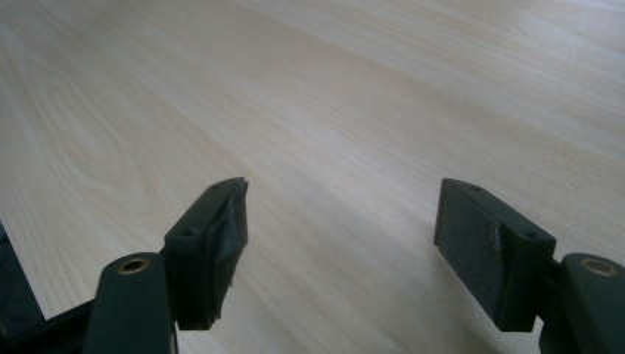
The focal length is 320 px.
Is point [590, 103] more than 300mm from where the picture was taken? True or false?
False.
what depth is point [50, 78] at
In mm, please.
231
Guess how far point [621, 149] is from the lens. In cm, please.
11.5
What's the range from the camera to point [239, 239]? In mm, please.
90
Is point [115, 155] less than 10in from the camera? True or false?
True.
